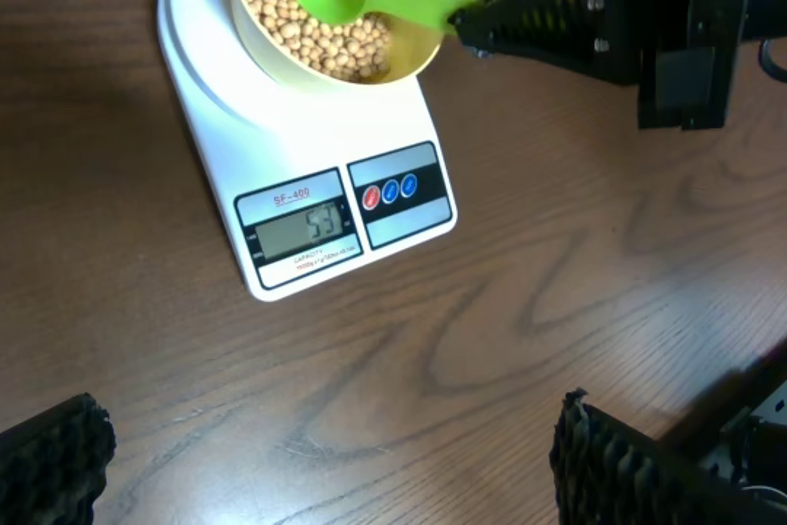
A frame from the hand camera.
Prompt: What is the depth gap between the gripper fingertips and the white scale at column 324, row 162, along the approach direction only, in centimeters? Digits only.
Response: 20.9

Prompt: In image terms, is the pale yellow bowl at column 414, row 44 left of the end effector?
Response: No.

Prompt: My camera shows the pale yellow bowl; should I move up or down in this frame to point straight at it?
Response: up

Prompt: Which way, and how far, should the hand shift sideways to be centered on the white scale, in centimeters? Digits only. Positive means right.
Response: -0.7

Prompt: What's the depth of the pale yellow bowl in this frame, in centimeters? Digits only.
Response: 26.2

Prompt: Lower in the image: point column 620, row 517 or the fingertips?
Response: Point column 620, row 517.

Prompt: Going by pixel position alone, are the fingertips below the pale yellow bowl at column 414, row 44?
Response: Yes.

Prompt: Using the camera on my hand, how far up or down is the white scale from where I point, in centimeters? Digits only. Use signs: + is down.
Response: -0.1

